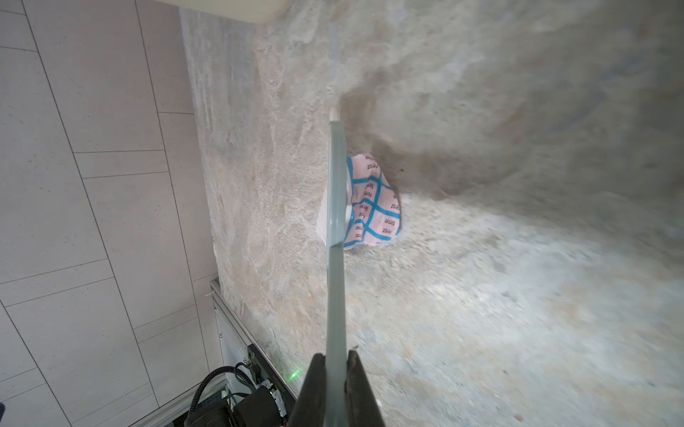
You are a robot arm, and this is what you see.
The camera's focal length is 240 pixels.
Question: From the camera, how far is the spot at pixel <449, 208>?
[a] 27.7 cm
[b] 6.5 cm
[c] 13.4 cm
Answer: c

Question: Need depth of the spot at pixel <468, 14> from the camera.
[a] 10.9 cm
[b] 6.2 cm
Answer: a

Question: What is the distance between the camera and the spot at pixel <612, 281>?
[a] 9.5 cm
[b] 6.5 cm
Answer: a

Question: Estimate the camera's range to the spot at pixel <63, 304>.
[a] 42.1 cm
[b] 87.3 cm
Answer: a

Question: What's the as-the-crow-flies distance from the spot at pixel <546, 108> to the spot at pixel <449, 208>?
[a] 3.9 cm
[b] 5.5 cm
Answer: b

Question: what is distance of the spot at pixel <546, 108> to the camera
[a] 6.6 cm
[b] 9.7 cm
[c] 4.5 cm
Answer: b

